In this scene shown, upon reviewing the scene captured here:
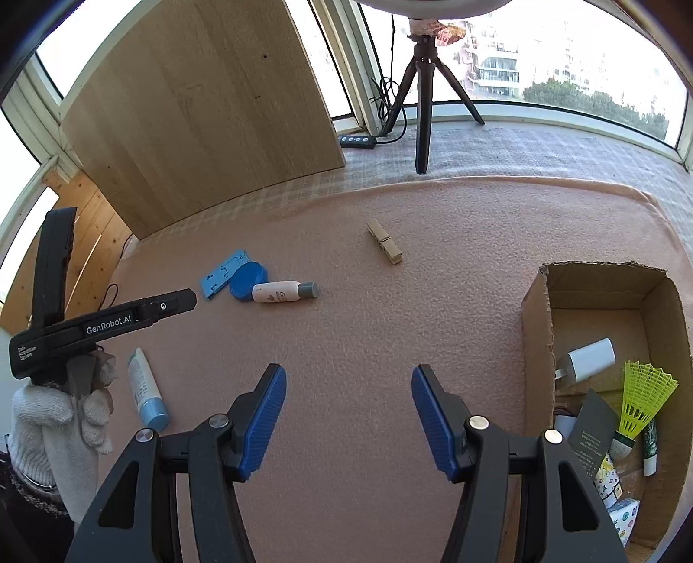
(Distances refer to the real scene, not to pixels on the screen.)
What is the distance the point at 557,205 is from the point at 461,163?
0.438 feet

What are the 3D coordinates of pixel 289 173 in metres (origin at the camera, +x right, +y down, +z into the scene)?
(-0.086, -0.188, 0.356)

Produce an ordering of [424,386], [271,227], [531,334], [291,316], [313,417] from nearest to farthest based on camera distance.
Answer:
[424,386] → [531,334] → [313,417] → [291,316] → [271,227]

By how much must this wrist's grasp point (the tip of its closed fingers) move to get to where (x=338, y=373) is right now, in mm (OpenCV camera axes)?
(-9, 23, 86)

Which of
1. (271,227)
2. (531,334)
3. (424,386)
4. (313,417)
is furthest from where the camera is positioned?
(271,227)

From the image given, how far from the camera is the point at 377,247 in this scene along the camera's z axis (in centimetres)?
26.2

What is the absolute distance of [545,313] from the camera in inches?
5.10

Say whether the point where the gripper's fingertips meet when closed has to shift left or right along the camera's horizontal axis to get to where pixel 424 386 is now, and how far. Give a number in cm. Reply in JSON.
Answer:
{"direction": "right", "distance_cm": 2.8}

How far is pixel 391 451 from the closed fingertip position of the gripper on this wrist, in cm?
9.3

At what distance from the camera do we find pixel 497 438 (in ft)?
0.211

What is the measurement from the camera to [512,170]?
26.0 cm

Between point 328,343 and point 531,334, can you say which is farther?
point 328,343

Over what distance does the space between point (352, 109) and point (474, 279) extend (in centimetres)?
35.5

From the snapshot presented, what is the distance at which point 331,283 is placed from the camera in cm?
25.8

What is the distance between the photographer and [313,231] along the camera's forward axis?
0.297m

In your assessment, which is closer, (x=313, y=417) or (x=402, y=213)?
(x=313, y=417)

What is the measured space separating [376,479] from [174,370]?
0.257m

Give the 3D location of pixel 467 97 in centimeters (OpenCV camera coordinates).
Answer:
(16.9, -28.7, 26.9)

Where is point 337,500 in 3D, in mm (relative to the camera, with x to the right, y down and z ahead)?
(-8, 155, 167)

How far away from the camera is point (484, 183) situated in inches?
10.23

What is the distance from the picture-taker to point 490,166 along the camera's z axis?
0.274 meters

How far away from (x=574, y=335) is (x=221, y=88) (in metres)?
0.471

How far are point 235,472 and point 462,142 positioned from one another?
16.56 inches

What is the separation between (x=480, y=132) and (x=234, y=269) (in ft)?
1.312

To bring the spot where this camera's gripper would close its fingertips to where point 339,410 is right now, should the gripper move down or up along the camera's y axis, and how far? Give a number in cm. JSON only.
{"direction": "down", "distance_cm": 5.0}

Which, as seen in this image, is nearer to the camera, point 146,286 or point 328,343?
point 328,343

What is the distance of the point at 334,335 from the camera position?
232 millimetres
